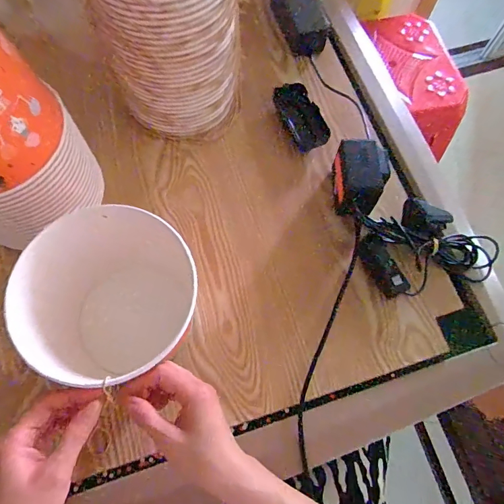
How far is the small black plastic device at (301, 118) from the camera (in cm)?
57.3
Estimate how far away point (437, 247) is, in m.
0.478
